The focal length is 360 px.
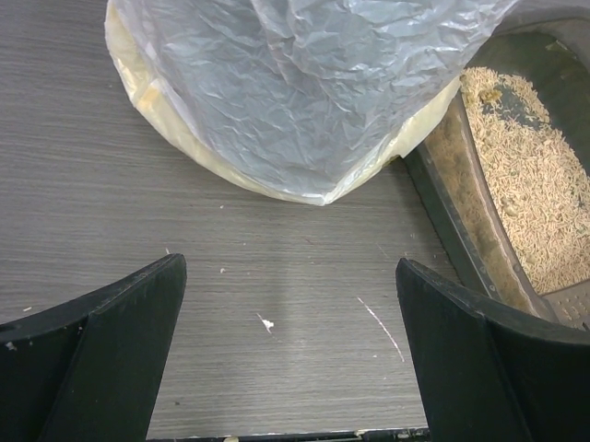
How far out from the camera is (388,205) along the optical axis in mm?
400

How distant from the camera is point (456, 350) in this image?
0.095 m

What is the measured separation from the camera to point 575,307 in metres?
0.330

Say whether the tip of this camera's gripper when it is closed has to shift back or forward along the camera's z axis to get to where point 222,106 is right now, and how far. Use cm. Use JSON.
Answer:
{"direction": "forward", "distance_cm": 8.4}

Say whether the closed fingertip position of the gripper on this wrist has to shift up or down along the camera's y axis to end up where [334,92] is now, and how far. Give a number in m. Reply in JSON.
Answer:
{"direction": "up", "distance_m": 0.080}

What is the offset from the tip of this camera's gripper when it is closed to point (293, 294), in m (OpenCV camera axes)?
(0.002, 0.054, 0.211)

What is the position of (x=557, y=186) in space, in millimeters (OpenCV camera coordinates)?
(320, -45, 434)

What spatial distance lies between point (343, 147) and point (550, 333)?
15.6 centimetres

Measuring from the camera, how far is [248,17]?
180 mm

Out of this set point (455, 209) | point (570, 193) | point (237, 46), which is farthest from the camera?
point (570, 193)

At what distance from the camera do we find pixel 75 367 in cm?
7.5

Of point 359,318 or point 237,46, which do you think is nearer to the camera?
point 237,46

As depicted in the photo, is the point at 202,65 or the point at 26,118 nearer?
the point at 202,65

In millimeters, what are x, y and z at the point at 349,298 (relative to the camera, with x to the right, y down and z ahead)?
(57, 77, 369)

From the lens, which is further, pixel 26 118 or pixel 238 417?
pixel 26 118

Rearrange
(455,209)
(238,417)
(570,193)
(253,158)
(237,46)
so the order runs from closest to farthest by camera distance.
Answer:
1. (237,46)
2. (253,158)
3. (238,417)
4. (455,209)
5. (570,193)

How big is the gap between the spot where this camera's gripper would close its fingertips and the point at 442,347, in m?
0.067

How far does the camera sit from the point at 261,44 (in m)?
0.191

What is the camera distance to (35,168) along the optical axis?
1.140 ft

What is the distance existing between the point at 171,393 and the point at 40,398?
29.0cm

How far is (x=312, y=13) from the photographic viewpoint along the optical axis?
143 mm

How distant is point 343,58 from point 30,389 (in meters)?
0.153

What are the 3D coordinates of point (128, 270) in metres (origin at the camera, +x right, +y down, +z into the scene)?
(-0.157, 0.045, 0.339)

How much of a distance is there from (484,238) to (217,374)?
278mm

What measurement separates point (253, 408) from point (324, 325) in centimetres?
10.0

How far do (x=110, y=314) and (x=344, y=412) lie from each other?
12.32 inches

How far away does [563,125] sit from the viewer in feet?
1.489
